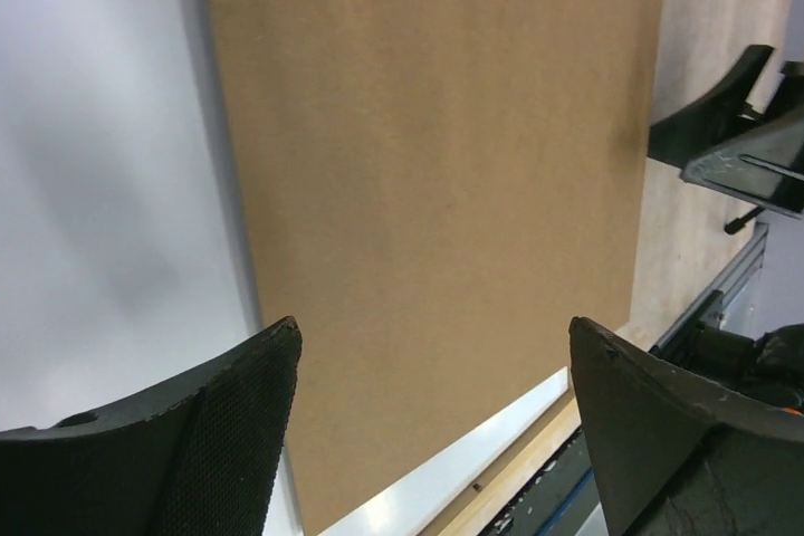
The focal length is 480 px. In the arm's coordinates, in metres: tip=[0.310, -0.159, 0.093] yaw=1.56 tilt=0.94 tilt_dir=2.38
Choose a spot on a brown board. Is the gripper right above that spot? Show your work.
Brown board: at (439, 120)
Spot straight below the gripper: (318, 285)
Error right in the picture ≈ 0.065 m
Error up in the picture ≈ 0.068 m
Picture right, in the arm's axes = (cos(yaw), sin(yaw)) = (cos(1.56), sin(1.56)) = (0.011, 1.000)
Picture up, in the arm's axes = (-sin(yaw), cos(yaw)) = (-1.000, 0.011)
Move = error right × picture right + error up × picture up = 0.065 × (0.011, 1.000) + 0.068 × (-1.000, 0.011) = (-0.067, 0.066) m
New position = tip + move = (0.310, -0.159) + (-0.067, 0.066) = (0.243, -0.093) m
Length of the move = √((-0.067)² + 0.066²) = 0.094 m
Lined up (within 0.02 m)? 0.094 ≥ 0.02, so no
